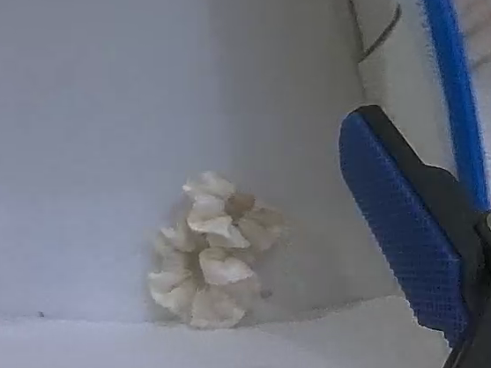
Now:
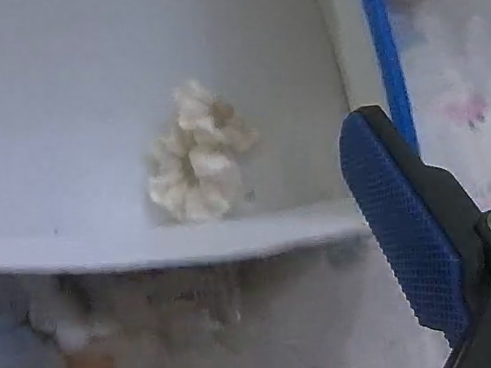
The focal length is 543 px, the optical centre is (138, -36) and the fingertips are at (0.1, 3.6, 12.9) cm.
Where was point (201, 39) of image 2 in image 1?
[221, 109]
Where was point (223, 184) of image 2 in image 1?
[237, 293]
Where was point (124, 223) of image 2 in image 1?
[120, 316]
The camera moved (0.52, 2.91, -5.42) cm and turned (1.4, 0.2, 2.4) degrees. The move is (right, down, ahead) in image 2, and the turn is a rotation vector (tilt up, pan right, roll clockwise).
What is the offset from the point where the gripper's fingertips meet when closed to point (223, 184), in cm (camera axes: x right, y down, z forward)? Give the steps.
In image 1: (237, 293)
Lens distortion: too large to triangulate
Depth by eye ≈ 23.1 cm
Right of the camera ≈ 3.9 cm
Down from the camera ≈ 10.0 cm
Offset = (right, down, depth) − fingertips = (3.9, 10.0, 23.1) − (0.1, 3.6, 12.9) = (3.8, 6.4, 10.2) cm
Is that point where the fingertips would close? no
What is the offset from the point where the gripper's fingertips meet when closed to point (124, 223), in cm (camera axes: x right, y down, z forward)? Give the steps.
In image 1: (120, 316)
Lens distortion: too large to triangulate
Depth by eye ≈ 25.7 cm
Right of the camera ≈ -0.7 cm
Down from the camera ≈ 13.4 cm
Offset = (right, down, depth) − fingertips = (-0.7, 13.4, 25.7) − (0.1, 3.6, 12.9) = (-0.8, 9.8, 12.8) cm
Is that point where the fingertips would close? no
